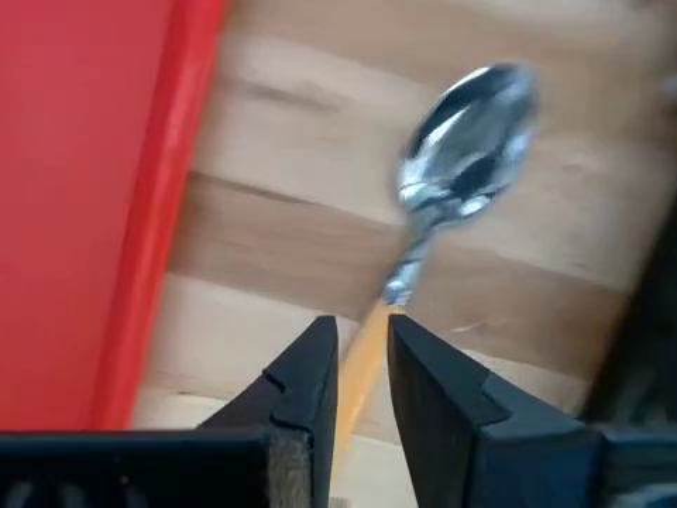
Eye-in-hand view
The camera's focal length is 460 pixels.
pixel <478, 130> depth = 7.1 inches.
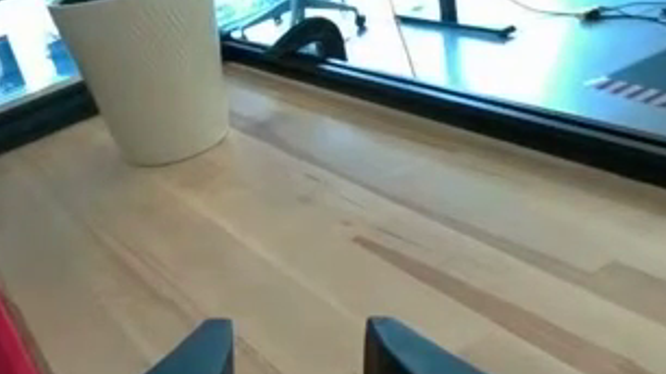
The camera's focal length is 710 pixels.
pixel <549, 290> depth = 13.8 inches.
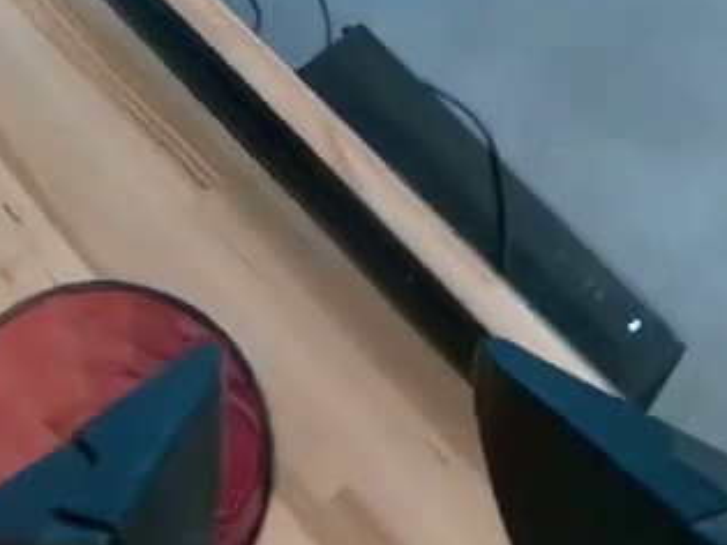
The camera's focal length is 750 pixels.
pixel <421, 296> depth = 13.6 inches.
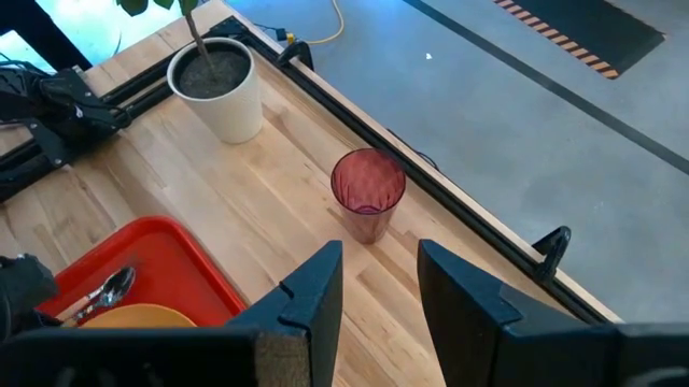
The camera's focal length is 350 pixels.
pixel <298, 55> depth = 28.0 inches.
